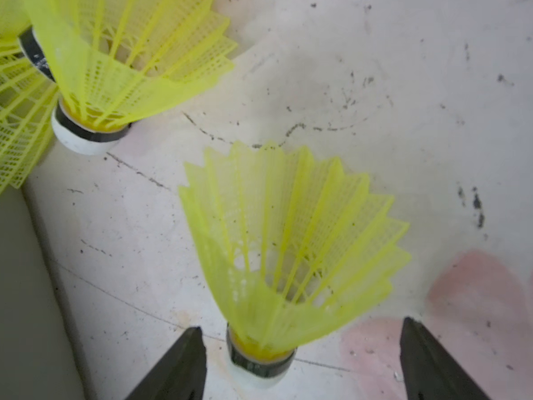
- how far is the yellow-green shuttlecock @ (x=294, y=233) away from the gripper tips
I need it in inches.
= 1.4
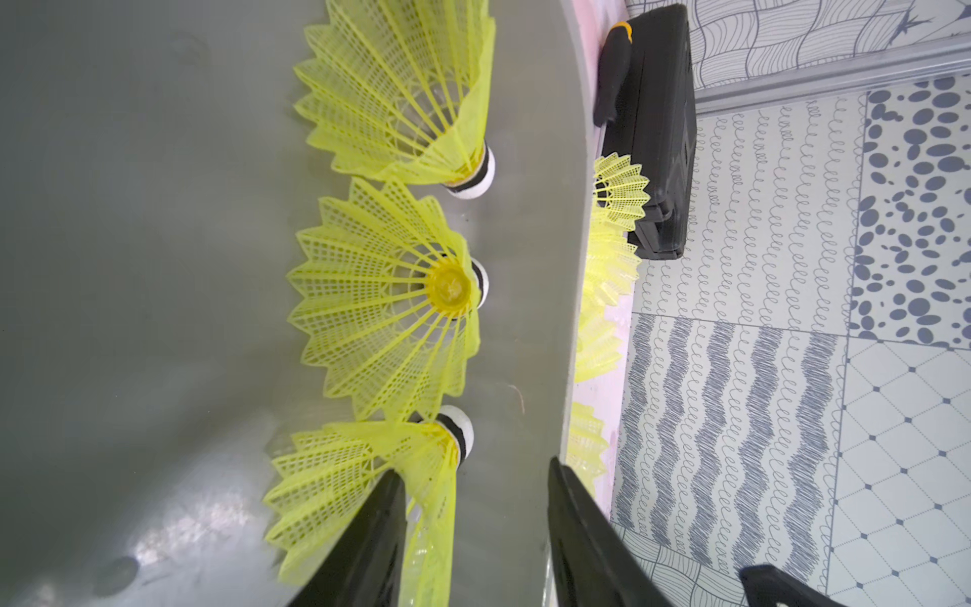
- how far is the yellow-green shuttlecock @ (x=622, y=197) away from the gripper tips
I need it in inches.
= 9.1
